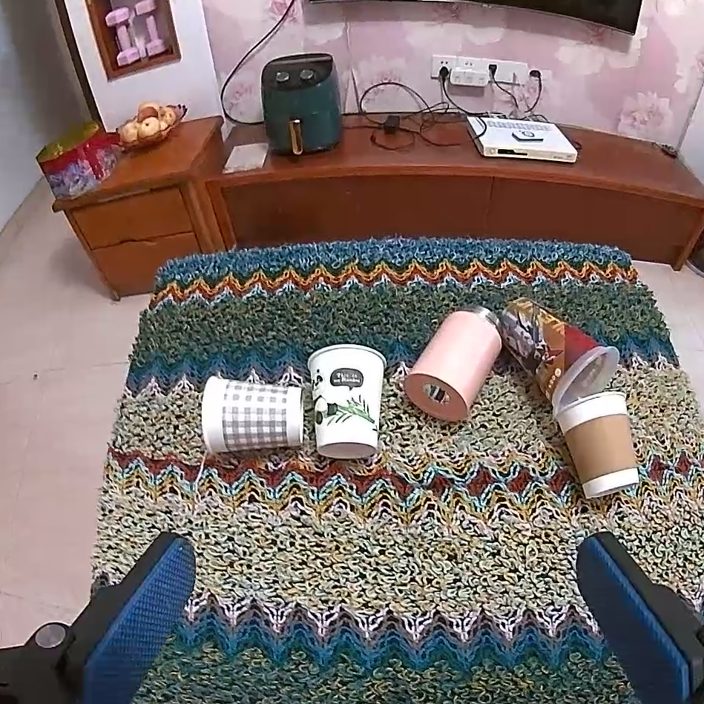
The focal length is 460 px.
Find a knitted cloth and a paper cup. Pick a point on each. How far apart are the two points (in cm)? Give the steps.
Knitted cloth: at (386, 655), depth ≈ 33.5 cm
Paper cup: at (349, 374), depth ≈ 39.2 cm
Difference across the image ≈ 23.5 cm
Depth difference = 39.2 - 33.5 = 5.7 cm
Total distance = √(difference across the image² + depth difference²) = √(23.5² + 5.7²) = 24.2 cm
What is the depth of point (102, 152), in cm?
100.4
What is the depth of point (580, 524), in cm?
38.7
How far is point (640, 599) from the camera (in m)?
0.08
